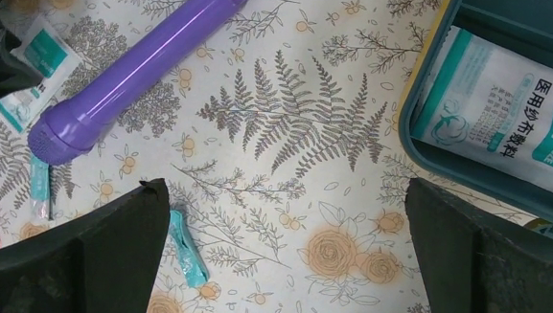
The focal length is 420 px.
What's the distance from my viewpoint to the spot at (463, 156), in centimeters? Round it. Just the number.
21
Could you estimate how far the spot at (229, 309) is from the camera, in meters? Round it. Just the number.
0.38
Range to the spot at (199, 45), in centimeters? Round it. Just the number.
35
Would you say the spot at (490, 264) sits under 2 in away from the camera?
no
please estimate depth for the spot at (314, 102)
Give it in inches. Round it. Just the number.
13
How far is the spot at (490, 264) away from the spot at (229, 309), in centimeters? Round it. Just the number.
33
